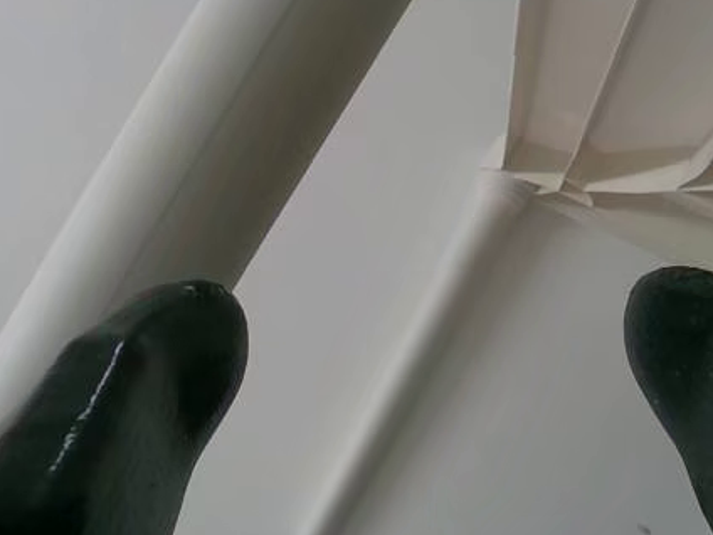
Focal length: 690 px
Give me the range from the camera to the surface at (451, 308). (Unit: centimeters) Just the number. 58.4
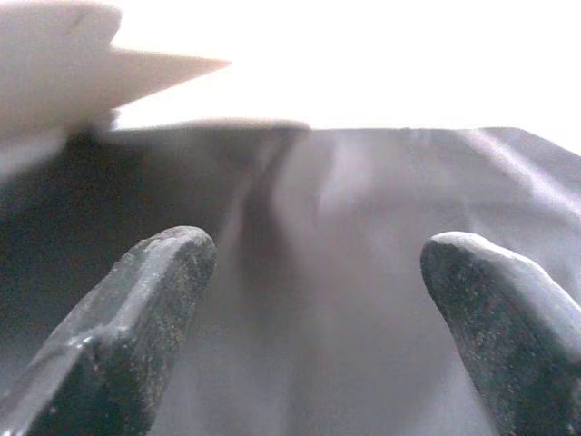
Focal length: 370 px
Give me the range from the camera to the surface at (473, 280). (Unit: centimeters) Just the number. 7.8
